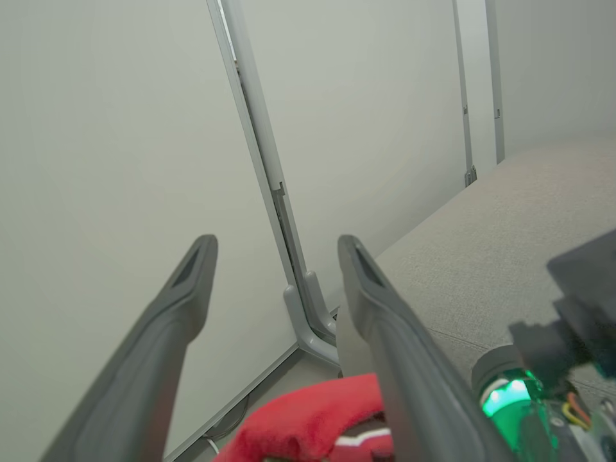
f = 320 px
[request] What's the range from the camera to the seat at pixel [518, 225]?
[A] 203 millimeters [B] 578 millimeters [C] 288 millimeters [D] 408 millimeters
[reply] B
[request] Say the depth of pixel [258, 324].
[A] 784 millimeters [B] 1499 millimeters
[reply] A
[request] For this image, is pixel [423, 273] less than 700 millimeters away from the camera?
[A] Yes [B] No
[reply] A
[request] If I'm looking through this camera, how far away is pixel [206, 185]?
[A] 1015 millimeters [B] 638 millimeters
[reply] B
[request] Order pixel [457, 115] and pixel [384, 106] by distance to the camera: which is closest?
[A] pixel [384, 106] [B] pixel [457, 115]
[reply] A
